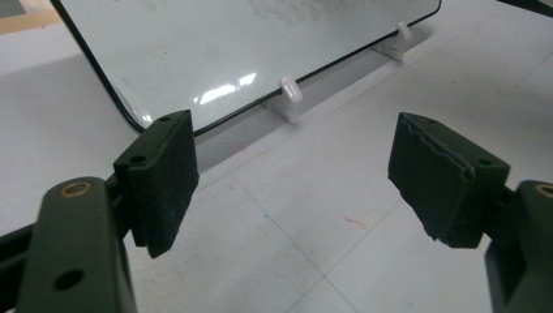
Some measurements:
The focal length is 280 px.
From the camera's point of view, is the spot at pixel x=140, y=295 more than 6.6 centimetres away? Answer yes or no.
yes

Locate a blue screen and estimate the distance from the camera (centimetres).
I don't see any blue screen in this image.

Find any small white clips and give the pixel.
x=291, y=91

